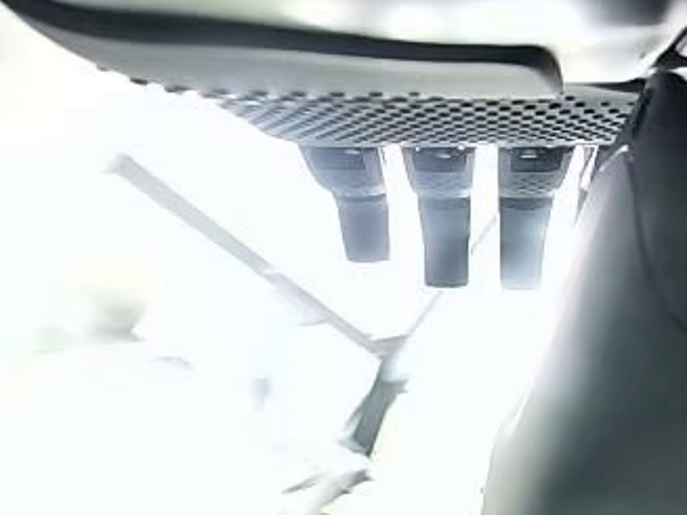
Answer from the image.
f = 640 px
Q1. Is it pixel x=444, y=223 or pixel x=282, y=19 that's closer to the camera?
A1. Pixel x=282, y=19.

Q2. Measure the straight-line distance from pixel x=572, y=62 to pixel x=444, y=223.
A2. Around 115 mm.

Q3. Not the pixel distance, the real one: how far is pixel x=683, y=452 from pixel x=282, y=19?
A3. Around 58 mm.

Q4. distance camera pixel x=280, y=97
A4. Around 79 mm.

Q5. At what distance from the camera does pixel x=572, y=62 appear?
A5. Around 59 mm.

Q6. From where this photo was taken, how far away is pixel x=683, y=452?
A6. Around 60 mm.

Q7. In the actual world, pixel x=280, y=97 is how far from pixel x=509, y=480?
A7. Around 54 mm.

